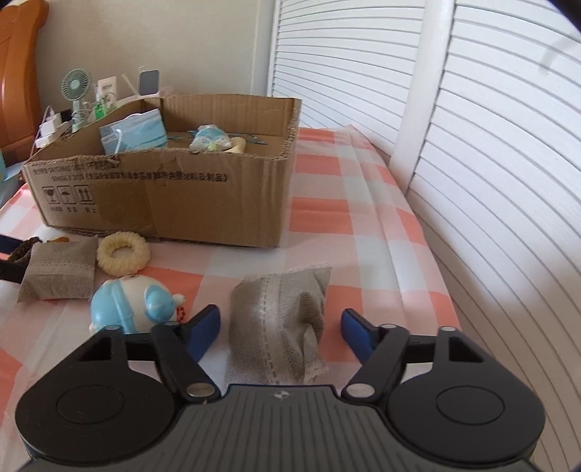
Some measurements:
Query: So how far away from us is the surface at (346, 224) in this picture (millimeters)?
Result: 233 mm.
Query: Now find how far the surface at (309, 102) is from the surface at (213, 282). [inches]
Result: 24.4 in.
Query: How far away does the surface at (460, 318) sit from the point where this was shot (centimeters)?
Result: 28.1 cm.
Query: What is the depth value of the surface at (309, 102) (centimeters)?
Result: 63.5 cm.
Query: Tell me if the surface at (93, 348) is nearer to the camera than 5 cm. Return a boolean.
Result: False
